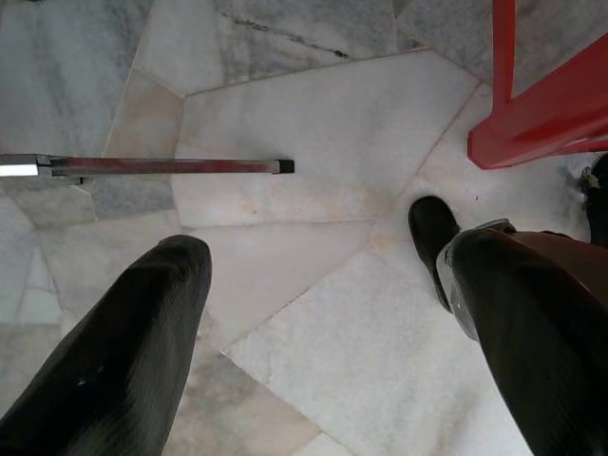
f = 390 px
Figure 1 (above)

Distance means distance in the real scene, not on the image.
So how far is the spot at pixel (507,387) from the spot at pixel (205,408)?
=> Estimated: 29.6 inches.
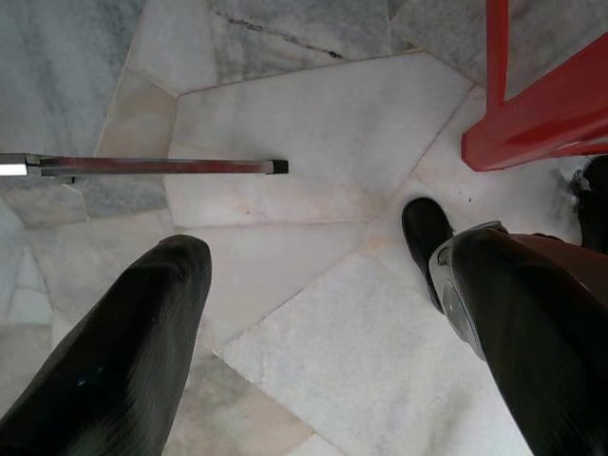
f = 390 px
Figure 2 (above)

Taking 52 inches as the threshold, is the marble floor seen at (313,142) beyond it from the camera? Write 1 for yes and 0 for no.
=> 0
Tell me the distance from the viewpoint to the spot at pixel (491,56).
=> It's roughly 19.0 inches from the lens.
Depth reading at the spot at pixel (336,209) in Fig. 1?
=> 24.9 inches from the camera.
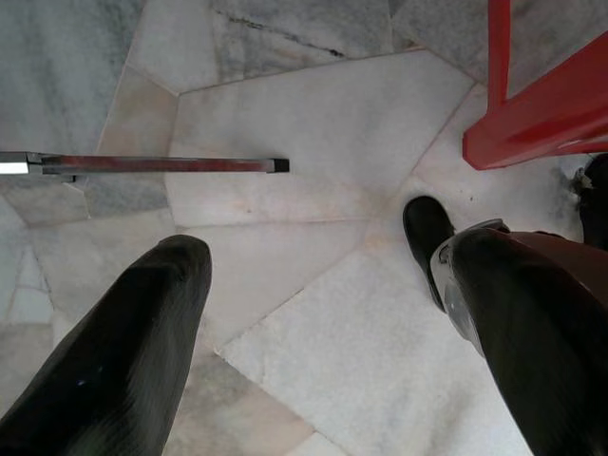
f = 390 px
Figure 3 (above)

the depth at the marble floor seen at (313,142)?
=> 24.5 inches or so.
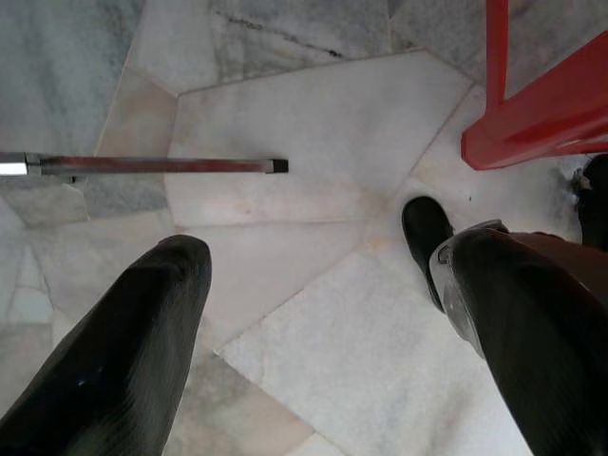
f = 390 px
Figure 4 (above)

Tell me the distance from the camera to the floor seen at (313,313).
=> It's about 25.9 inches away.
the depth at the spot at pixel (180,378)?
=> Looks like 3.3 inches.
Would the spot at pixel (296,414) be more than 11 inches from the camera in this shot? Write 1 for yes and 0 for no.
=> 1
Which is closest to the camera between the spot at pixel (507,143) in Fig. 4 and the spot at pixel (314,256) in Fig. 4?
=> The spot at pixel (507,143) in Fig. 4 is closer.
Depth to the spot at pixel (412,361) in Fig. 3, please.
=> The spot at pixel (412,361) in Fig. 3 sits about 25.0 inches away.
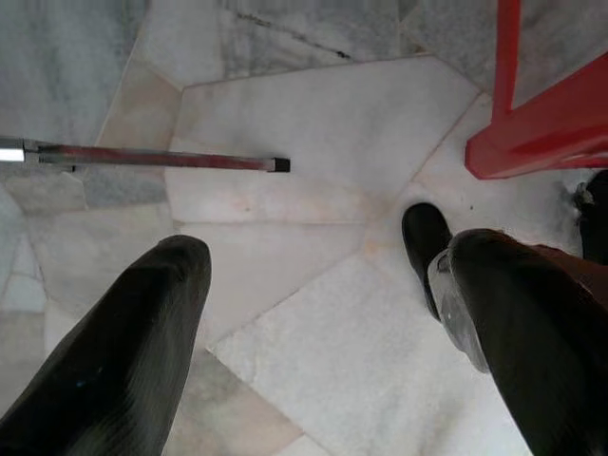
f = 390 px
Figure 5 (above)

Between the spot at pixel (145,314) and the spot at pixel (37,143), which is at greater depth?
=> Probably the spot at pixel (37,143).
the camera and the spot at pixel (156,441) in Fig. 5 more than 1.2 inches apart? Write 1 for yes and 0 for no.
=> 1
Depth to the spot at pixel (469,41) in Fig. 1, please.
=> 22.3 inches.
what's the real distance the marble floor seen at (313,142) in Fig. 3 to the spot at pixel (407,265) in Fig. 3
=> I'd say 9.7 inches.
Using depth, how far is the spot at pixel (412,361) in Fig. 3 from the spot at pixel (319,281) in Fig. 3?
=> Straight line: 7.9 inches.
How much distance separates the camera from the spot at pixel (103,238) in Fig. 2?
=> It's roughly 28.0 inches from the lens.
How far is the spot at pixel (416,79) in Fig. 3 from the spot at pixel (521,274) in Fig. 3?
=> Best guess: 22.6 inches.
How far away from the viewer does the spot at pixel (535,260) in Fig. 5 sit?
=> It's 3.0 inches away.
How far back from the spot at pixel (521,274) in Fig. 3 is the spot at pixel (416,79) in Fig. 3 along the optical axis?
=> The gap is 20.1 inches.
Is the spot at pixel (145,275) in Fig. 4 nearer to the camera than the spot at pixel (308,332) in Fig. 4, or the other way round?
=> the spot at pixel (145,275) in Fig. 4
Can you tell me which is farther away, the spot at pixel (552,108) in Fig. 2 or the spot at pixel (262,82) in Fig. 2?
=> The spot at pixel (262,82) in Fig. 2 is more distant.
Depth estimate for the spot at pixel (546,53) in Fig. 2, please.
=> About 21.6 inches.
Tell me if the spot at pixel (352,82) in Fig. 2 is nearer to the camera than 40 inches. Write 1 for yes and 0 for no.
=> 1
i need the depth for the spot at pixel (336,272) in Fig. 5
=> That's 25.3 inches.
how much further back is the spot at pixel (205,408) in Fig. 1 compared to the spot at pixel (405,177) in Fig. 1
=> by 4.6 inches
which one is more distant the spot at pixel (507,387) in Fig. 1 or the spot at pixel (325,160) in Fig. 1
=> The spot at pixel (325,160) in Fig. 1 is further away.
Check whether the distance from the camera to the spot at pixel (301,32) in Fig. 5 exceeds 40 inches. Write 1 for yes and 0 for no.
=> 0
